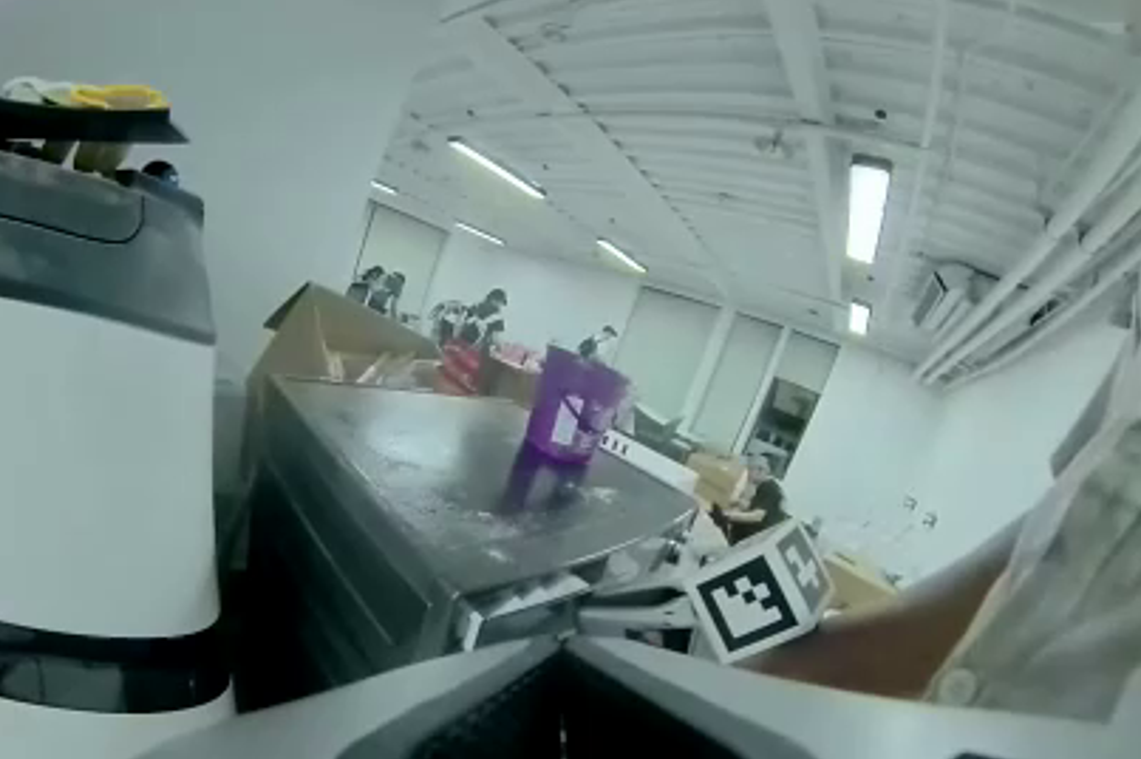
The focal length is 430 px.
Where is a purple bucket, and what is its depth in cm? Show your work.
Pixel: (578, 397)
Edge pixels: (535, 394), (609, 424)
Size in the image = sqrt((609 - 535)**2 + (424 - 394)**2) = 80 px
Physical size ~ 13.7 cm
Depth = focal length * physical size / size in the image = 430 * 13.7 / 80 = 73.6 cm
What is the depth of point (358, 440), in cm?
50.7
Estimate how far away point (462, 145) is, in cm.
348.4
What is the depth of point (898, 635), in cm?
21.1
